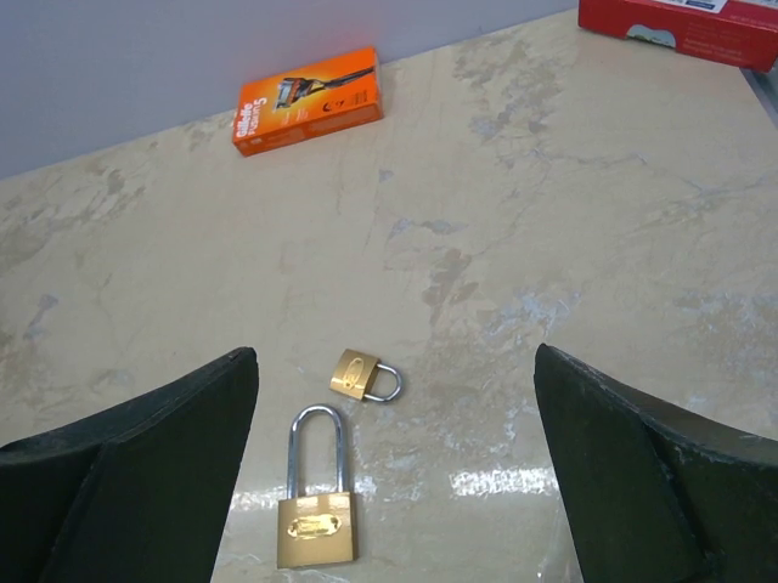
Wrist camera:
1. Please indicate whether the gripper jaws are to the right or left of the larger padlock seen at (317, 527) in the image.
Right
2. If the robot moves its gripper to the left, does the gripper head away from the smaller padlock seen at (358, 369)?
No
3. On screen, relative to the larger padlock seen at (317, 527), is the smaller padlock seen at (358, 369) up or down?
Up
